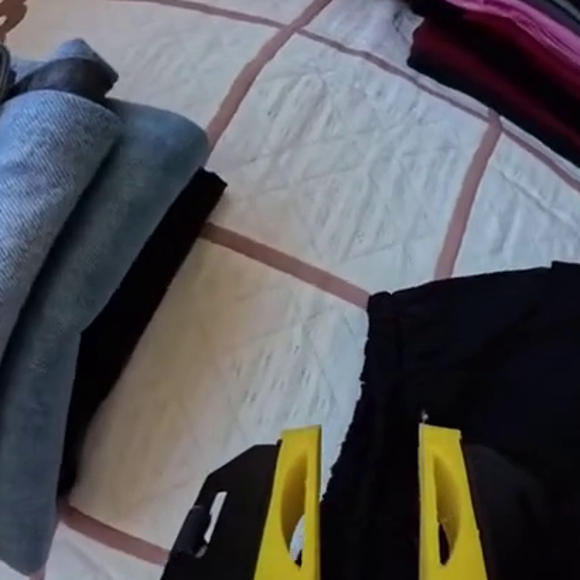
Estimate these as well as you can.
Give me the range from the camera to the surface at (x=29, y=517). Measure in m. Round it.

0.14 m or so.

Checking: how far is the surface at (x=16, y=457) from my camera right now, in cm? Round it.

The depth is 13 cm.

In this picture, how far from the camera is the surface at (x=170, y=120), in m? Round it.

It's roughly 0.17 m from the lens.

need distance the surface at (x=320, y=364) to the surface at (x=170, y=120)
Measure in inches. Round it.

It comes to 6 in.

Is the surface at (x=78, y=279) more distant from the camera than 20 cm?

No.

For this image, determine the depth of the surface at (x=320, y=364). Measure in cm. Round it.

I'd estimate 23 cm.

